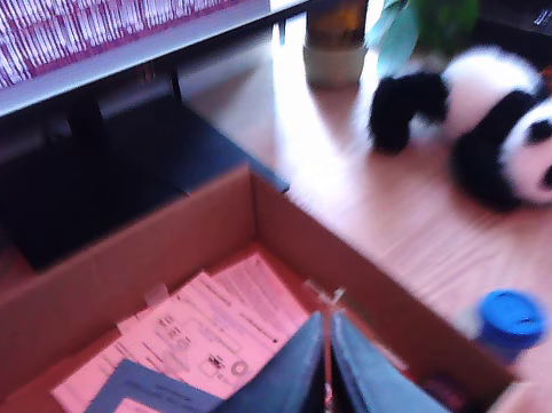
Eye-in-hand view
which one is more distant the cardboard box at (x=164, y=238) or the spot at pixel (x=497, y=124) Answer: The spot at pixel (x=497, y=124)
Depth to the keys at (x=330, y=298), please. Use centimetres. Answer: 32.8 centimetres
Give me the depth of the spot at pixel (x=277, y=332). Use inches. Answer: 12.3 inches
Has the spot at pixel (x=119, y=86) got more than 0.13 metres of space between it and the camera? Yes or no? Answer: Yes
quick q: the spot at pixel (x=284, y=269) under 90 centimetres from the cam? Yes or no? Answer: Yes
